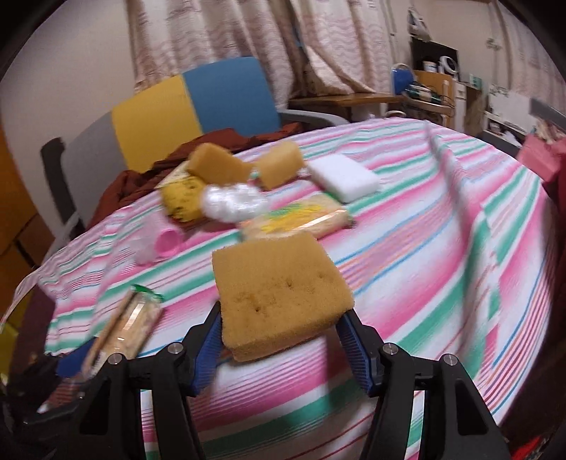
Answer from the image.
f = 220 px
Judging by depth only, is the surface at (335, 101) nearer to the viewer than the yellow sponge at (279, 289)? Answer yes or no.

No.

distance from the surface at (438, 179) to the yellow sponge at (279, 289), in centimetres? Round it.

27 centimetres.

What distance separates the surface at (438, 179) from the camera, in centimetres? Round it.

23 centimetres.

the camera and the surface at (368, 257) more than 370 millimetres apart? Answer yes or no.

No.

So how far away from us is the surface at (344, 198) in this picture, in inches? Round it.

9 inches.

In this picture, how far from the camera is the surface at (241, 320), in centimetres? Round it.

10 centimetres.

